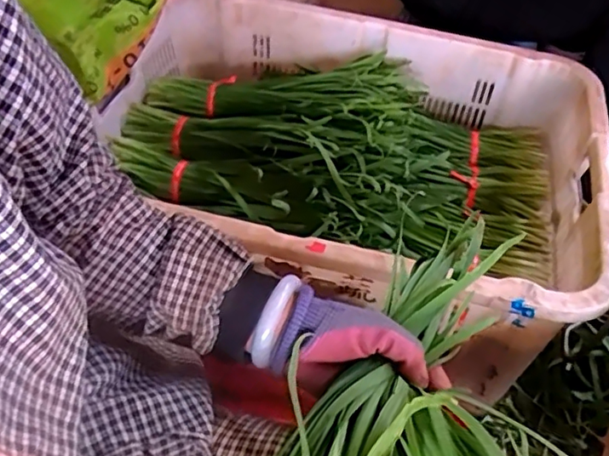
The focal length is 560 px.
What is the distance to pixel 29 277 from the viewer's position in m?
0.257

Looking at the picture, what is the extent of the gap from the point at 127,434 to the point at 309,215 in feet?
1.160

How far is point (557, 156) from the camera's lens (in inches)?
33.36

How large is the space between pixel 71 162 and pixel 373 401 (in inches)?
10.35

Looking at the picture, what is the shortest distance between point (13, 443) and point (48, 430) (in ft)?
0.091

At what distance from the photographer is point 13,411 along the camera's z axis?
10.51 inches

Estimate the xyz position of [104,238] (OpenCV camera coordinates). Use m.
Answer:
(-0.140, 0.007, 0.405)

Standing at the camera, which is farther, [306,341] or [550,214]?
[550,214]

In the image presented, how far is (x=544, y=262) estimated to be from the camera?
28.63 inches

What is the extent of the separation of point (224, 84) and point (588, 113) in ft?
1.780

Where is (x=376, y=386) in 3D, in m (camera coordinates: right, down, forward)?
(0.051, 0.113, 0.400)

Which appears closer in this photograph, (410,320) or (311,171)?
(410,320)

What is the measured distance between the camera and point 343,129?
2.484 ft

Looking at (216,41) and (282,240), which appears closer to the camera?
(282,240)

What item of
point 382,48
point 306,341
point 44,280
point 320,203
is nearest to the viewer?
point 44,280

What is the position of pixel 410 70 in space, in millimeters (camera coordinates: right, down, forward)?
(169, -250, 881)

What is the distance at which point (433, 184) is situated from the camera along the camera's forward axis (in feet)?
2.592

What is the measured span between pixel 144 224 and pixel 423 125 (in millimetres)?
545

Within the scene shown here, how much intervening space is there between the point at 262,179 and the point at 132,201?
0.313 metres

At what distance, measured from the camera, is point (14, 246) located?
0.244 metres

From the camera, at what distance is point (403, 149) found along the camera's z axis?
756 mm

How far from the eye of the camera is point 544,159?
0.835m

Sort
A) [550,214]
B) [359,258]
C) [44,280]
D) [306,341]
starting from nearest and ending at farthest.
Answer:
[44,280] < [306,341] < [359,258] < [550,214]
